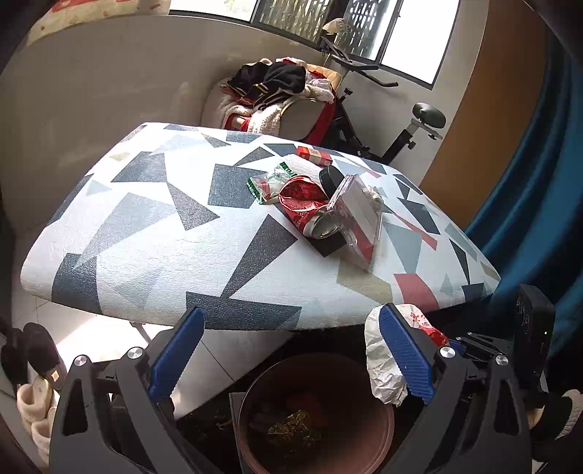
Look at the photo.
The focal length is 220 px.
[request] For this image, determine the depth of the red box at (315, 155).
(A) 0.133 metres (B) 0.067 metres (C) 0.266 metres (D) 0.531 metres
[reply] D
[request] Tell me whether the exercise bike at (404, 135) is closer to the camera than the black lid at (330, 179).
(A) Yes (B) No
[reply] B
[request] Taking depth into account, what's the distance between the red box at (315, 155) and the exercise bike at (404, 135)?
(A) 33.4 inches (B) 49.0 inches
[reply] A
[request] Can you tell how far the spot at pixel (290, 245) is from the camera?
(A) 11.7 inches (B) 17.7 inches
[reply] A
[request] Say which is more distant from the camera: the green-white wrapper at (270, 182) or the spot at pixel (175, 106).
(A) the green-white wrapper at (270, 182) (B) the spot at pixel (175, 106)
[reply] B
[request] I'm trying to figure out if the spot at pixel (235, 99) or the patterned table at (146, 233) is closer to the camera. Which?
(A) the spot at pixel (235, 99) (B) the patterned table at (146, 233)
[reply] B
